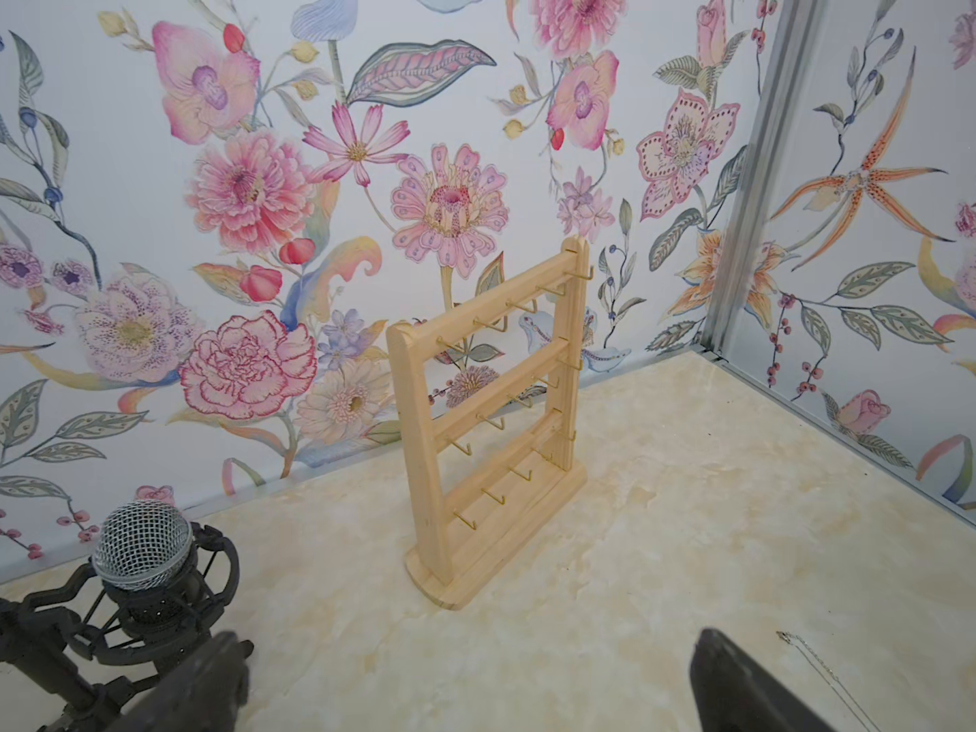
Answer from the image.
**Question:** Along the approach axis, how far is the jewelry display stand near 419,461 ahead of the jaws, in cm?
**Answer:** 26 centimetres

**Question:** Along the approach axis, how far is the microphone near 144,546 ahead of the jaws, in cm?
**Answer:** 14 centimetres

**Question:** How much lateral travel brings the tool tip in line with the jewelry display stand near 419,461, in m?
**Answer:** left by 0.04 metres

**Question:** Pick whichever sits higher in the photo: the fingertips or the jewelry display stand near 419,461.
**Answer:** the jewelry display stand near 419,461

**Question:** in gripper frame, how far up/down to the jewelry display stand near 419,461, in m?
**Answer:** down by 0.13 metres

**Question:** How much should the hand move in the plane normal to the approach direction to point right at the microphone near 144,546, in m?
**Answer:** left by 0.19 metres, down by 0.11 metres

